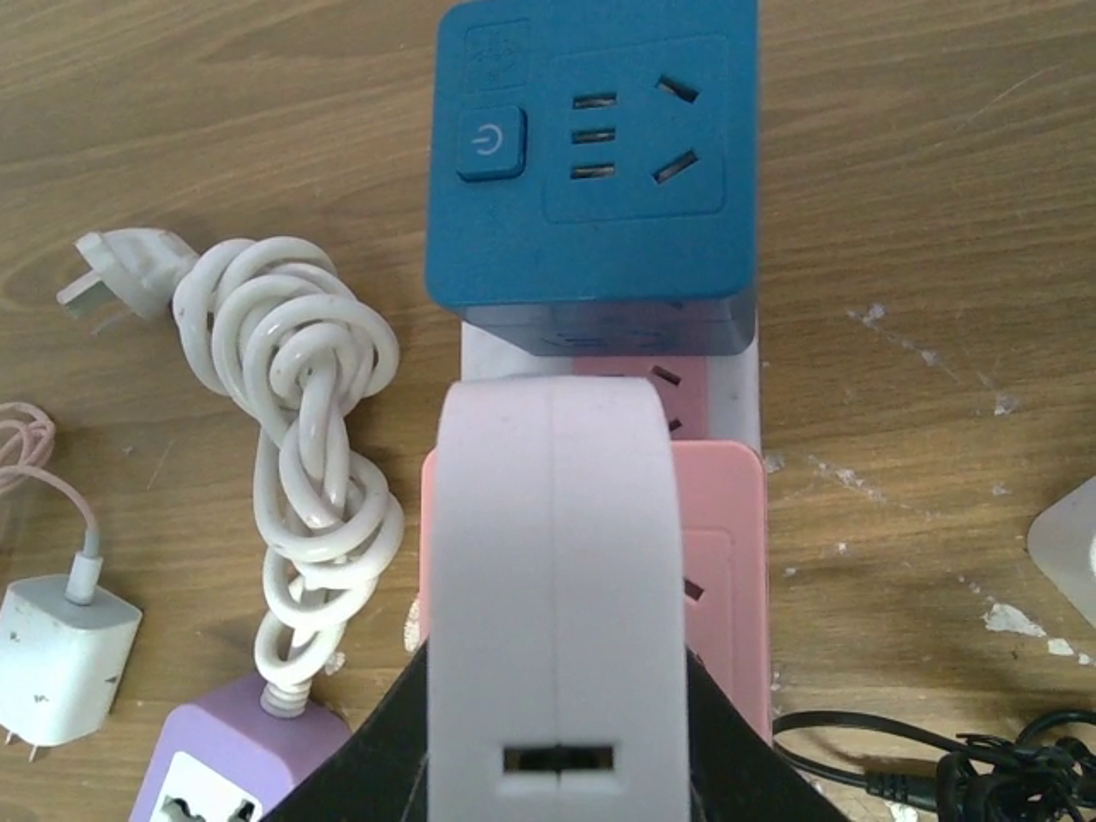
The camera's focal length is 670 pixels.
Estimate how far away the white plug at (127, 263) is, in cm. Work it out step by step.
Actual size ≈ 2.5 cm
Endpoints: (126, 304), (129, 231)
Size in the image = √((129 - 126)² + (304 - 231)²) = 73 px
Distance from the camera = focal length · actual size / size in the image = 670 · 2.5 / 73 = 22.9 cm
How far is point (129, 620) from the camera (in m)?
0.236
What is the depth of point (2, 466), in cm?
26.7
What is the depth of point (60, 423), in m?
0.263
